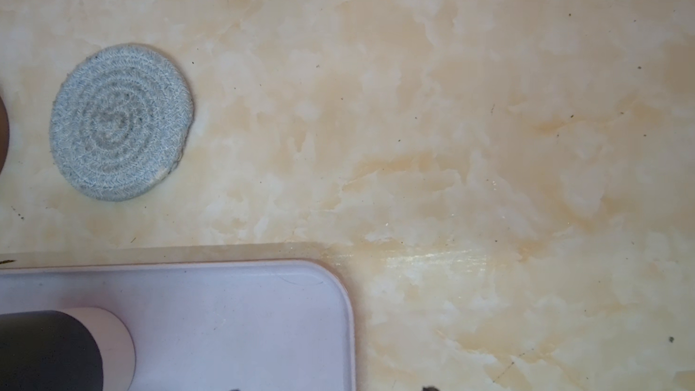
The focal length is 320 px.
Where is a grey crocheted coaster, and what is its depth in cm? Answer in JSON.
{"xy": [121, 116], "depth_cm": 22.4}
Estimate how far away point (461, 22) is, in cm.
20.9
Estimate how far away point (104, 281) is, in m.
0.221
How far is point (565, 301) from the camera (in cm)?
19.1
